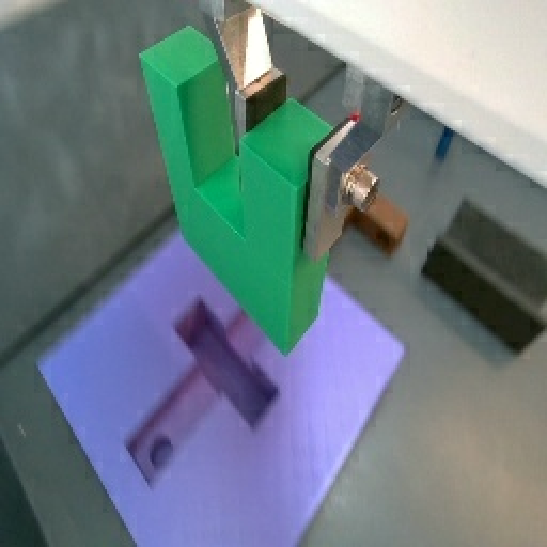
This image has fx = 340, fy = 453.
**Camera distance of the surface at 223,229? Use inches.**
7.4 in

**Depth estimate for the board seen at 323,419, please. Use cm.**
27.1 cm

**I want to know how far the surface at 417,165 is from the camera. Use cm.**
48.7 cm

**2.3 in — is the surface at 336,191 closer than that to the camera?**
No

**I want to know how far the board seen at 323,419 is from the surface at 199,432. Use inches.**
3.9 in

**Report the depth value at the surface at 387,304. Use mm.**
382 mm

